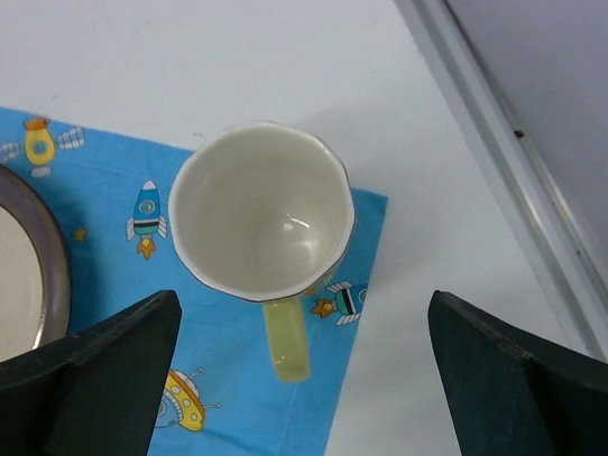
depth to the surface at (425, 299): 290 mm
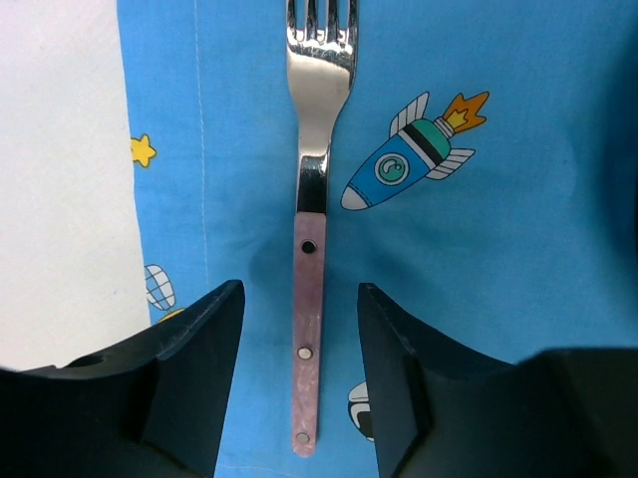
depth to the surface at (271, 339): 169 mm
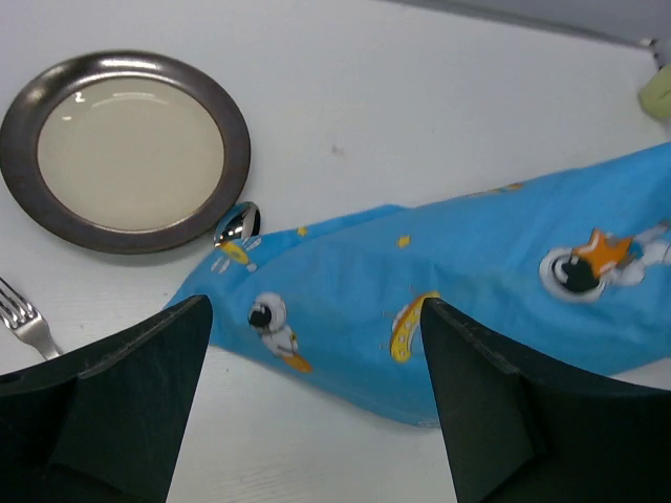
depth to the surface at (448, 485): 396 mm
